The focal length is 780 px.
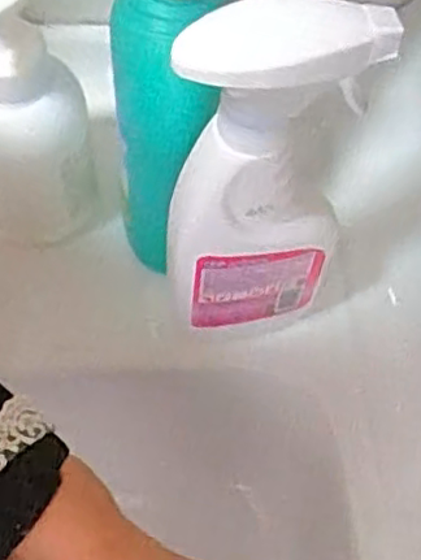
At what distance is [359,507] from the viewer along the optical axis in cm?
50.2

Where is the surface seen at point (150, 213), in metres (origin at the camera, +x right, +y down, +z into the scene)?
(-0.040, -0.044, 0.520)

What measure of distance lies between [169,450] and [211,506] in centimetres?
4.5

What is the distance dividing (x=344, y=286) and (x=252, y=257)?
140 mm

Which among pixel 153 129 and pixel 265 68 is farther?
pixel 153 129

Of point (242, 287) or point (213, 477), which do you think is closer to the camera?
point (242, 287)

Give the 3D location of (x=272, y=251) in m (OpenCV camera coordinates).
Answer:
(0.034, -0.016, 0.427)

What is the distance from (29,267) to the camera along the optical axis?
0.555 m

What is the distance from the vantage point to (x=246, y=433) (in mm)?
527

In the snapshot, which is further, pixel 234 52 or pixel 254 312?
pixel 254 312

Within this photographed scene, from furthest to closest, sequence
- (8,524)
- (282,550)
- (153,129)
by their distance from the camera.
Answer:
(282,550) > (153,129) > (8,524)

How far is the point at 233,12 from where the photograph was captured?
0.313 m

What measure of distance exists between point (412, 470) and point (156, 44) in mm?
301

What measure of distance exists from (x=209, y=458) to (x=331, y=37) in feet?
1.028

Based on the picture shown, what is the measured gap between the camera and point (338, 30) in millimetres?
306

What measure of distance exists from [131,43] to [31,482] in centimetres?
22.6

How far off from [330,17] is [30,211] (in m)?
0.287

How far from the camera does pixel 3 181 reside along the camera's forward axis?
1.700ft

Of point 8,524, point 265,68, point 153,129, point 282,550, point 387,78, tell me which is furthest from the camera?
point 387,78

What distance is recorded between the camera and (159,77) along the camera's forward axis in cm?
41.9

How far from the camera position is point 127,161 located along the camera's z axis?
492 mm

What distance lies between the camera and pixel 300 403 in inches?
20.43

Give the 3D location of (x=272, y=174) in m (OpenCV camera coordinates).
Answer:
(0.029, -0.050, 0.368)
